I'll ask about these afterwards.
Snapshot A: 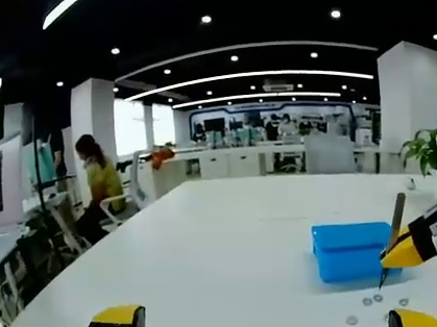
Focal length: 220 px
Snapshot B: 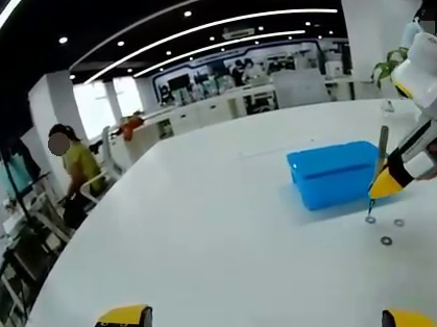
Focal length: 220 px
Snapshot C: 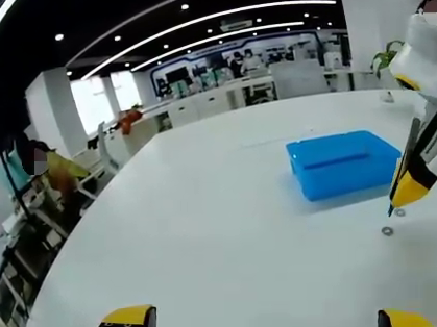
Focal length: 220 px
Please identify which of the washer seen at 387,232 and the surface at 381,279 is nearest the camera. That's the surface at 381,279.
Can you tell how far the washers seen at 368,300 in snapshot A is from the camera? 21 cm or so.
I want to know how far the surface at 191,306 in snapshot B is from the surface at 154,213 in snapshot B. Somewhere around 27 cm.
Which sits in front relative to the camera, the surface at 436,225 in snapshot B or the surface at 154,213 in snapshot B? The surface at 436,225 in snapshot B is the nearer one.
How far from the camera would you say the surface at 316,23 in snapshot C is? The depth is 453 cm.
